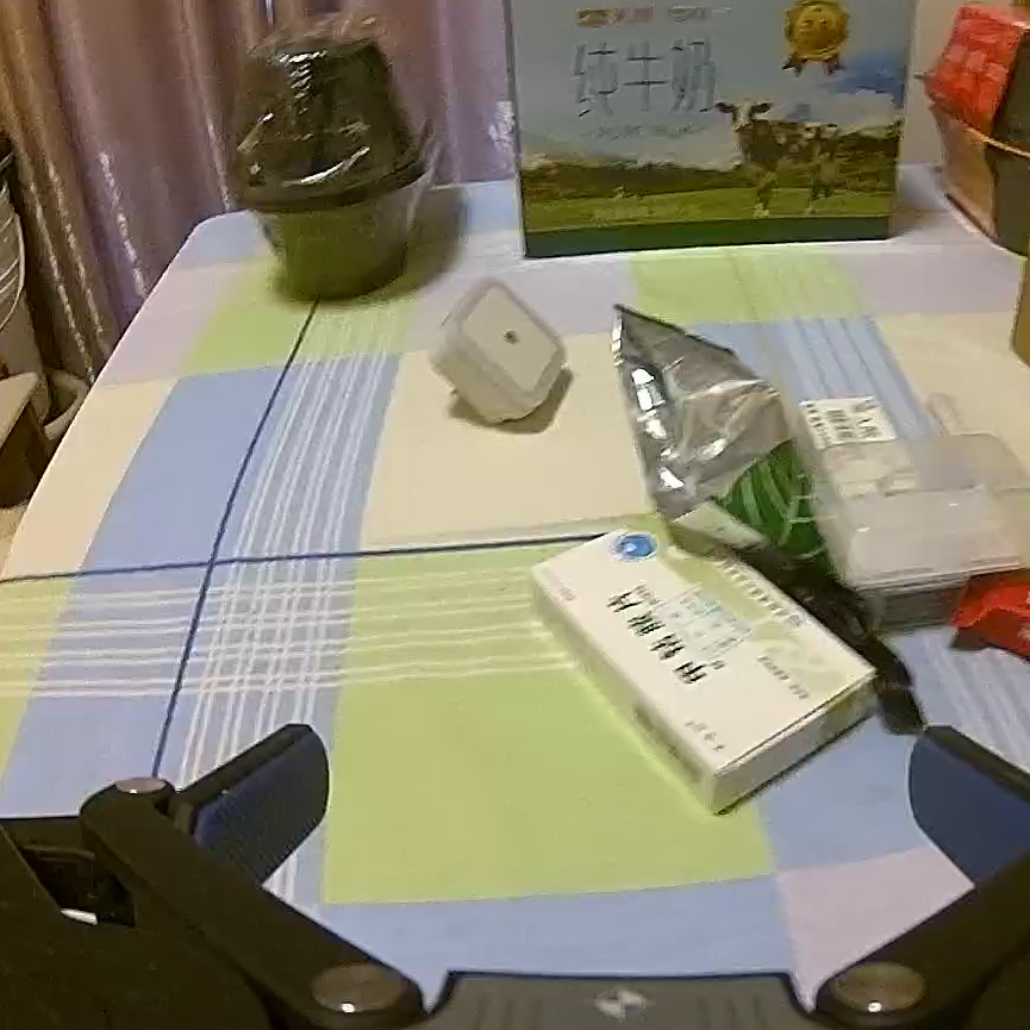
Query: The white medicine box near x=704, y=661 is smaller than the blue milk carton near x=716, y=119 in real life: true or false?
A) false
B) true
Result: B) true
Query: If only the right half of the picture were kept, would the white medicine box near x=704, y=661 be cropped out?
A) yes
B) no
Result: B) no
